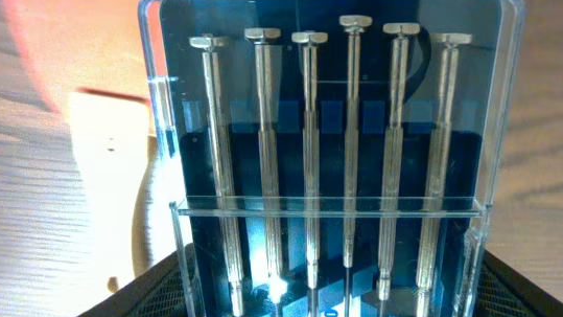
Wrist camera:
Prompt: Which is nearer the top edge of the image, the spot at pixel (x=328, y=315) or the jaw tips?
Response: the jaw tips

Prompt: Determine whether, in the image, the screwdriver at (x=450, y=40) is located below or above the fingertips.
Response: above

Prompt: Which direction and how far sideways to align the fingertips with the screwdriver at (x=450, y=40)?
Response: right by 2.4 centimeters

